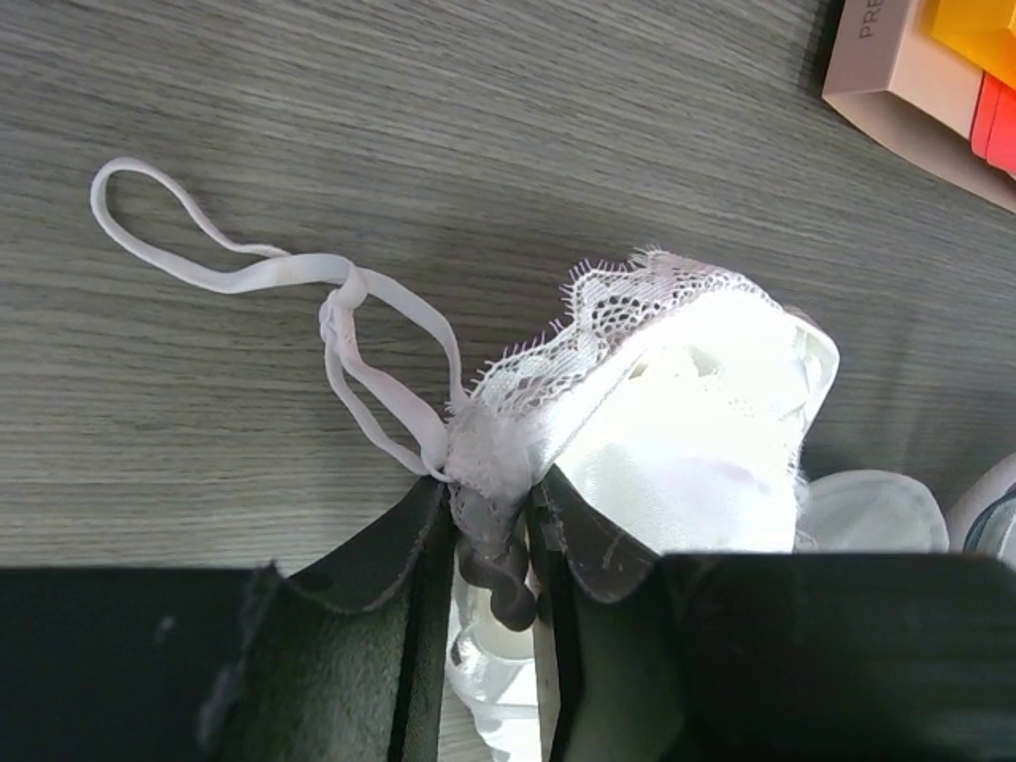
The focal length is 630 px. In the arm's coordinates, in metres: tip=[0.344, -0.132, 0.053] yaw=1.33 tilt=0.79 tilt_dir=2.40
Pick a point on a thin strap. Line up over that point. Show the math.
Thin strap: at (283, 269)
Where the gripper would land: (439, 422)
Gap right in the image ≈ -0.041 m
Gap up in the image ≈ 0.045 m
Image right, in the arm's axes = (cos(yaw), sin(yaw)) = (cos(1.33), sin(1.33)) = (0.238, 0.971)
Image up, in the arm's axes = (-sin(yaw), cos(yaw)) = (-0.971, 0.238)
Move = gap right × image right + gap up × image up = -0.041 × (0.238, 0.971) + 0.045 × (-0.971, 0.238) = (-0.053, -0.029) m
New position = tip + move = (0.344, -0.132) + (-0.053, -0.029) = (0.291, -0.161) m
Distance to move = √((-0.053)² + (-0.029)²) = 0.060 m
Lined up already (within 0.02 m)? 0.060 ≥ 0.02, so no
